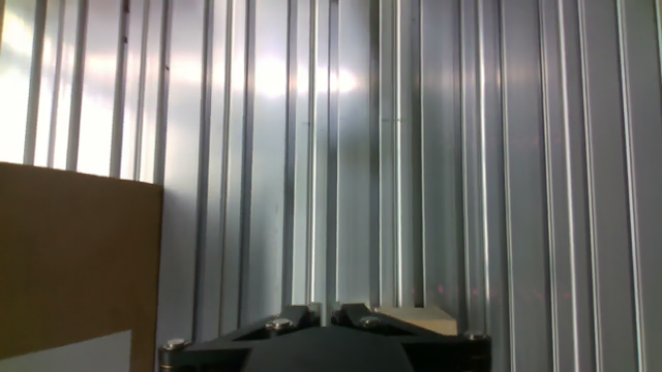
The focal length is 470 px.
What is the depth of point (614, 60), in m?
0.445
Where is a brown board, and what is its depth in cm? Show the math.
Pixel: (81, 218)
Endpoints: (73, 342), (81, 174)
Apparent size = √((81 − 73)² + (342 − 174)²) = 168 px
True size ≈ 12.4 cm
Distance from the camera = focal length × true size / apparent size = 470 × 12.4 / 168 = 34.7 cm
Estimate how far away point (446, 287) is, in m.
0.424
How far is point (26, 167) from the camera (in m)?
0.314
